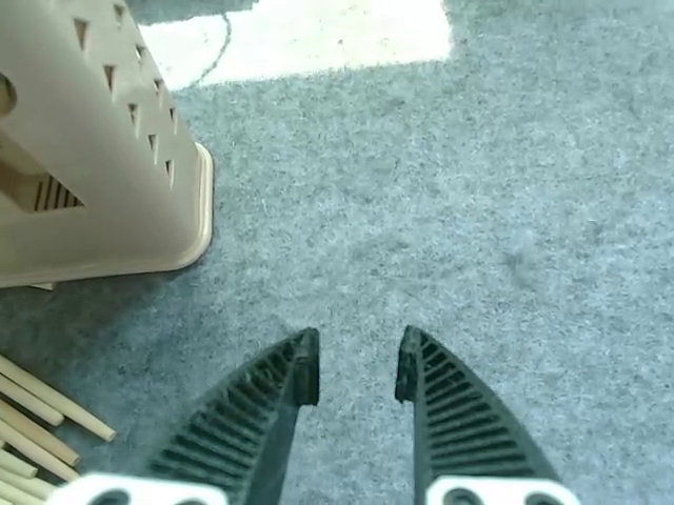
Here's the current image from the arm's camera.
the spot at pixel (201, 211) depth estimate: 8.8in
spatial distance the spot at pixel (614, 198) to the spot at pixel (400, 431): 5.9in
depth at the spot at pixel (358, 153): 9.6in
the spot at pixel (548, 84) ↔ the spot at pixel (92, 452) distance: 11.0in
